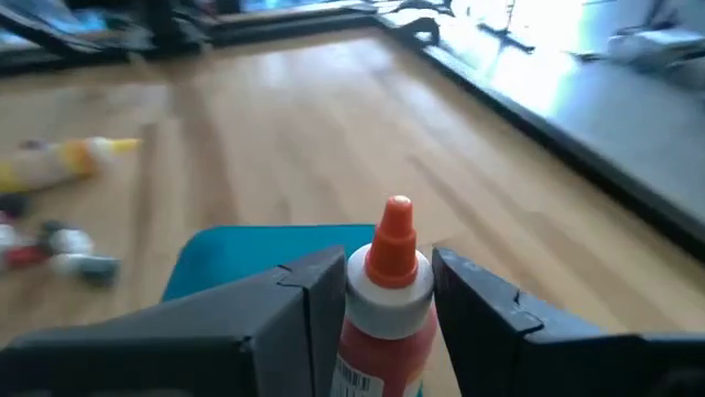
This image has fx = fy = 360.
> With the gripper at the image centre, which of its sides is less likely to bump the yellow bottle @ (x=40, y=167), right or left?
Right.
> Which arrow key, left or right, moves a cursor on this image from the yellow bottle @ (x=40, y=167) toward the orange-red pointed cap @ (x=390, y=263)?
Right.
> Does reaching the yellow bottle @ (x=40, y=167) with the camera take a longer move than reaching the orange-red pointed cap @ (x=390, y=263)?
Yes.
